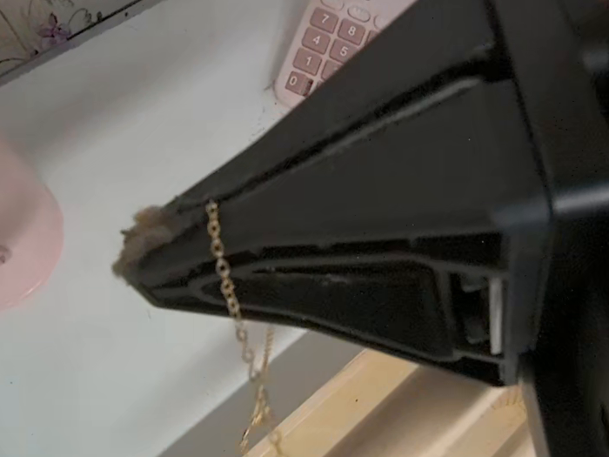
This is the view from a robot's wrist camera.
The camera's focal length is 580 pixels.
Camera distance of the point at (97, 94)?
About 0.422 m.
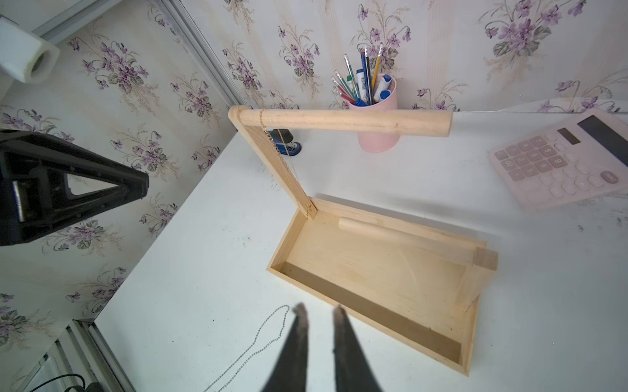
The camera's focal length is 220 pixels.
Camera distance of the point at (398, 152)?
About 0.467 m.
